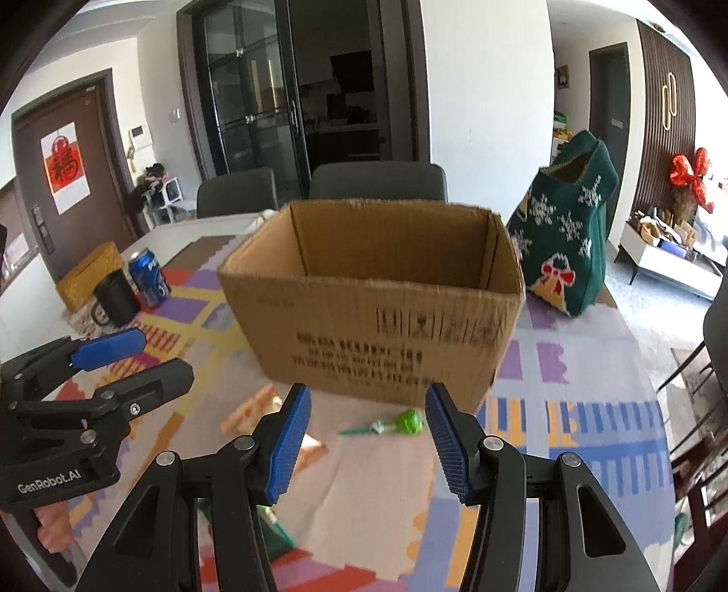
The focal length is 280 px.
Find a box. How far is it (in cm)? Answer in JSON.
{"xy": [375, 301], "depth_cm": 17.7}
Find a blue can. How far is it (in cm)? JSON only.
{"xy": [145, 270], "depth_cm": 39.1}
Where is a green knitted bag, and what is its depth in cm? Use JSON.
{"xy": [557, 231], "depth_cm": 28.6}
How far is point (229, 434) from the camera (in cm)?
21.7
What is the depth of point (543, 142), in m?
0.942
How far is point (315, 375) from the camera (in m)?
0.265
